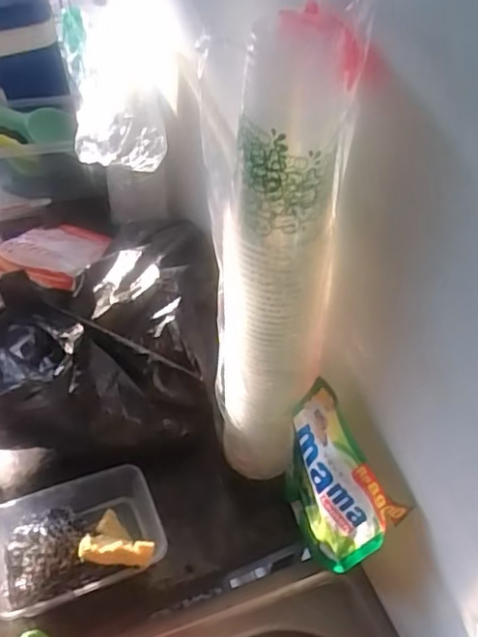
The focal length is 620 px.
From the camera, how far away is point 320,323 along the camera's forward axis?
0.55m

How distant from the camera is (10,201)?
1067 mm

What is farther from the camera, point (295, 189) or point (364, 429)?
point (364, 429)

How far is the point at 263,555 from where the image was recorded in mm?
688

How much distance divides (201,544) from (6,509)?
0.21 metres

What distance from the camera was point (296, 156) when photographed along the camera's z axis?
42.6cm

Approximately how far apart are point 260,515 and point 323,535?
11.0 cm

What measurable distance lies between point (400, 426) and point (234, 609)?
307 mm

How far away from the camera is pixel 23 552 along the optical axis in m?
0.61

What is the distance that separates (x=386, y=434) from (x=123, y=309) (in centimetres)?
36.9

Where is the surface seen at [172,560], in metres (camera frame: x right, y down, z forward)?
(-0.072, 0.260, 0.673)

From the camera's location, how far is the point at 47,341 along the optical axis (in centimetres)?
72.7

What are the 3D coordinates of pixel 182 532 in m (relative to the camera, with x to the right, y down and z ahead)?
(-0.064, 0.242, 0.707)

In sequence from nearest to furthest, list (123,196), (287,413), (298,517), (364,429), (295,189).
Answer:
1. (295,189)
2. (364,429)
3. (287,413)
4. (298,517)
5. (123,196)

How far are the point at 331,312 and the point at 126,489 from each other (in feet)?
1.06

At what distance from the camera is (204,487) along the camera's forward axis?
0.74 metres

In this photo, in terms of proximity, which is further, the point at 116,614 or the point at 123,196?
the point at 123,196

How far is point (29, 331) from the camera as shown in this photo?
0.78 metres

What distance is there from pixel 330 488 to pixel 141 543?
19.1cm

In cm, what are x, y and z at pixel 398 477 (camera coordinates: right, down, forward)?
(13.8, 13.7, 53.4)

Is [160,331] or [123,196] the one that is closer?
[160,331]

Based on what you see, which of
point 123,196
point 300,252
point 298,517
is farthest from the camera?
point 123,196

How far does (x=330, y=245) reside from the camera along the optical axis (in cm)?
50.1
